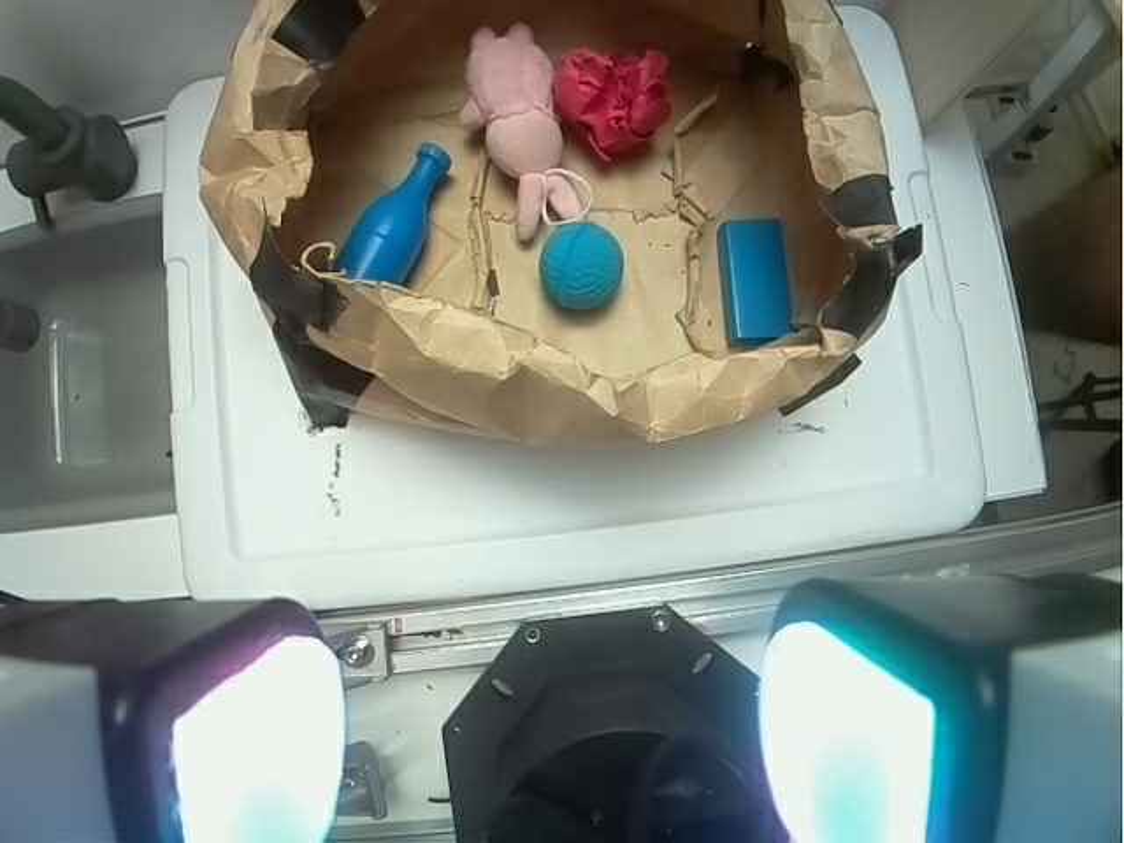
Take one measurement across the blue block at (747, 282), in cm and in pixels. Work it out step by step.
Physical size ≈ 3.2 cm
Opposite edges: (724, 285), (786, 278)
Apparent size = sqrt((786 - 724)^2 + (285 - 278)^2) = 62 px
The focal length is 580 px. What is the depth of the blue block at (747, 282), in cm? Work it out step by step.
Depth = focal length * physical size / apparent size = 580 * 3.2 / 62 = 29.9 cm
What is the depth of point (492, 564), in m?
0.293
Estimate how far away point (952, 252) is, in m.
0.305
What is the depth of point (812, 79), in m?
0.201
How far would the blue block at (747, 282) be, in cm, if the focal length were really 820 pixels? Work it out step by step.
Depth = focal length * physical size / apparent size = 820 * 3.2 / 62 = 42.3 cm
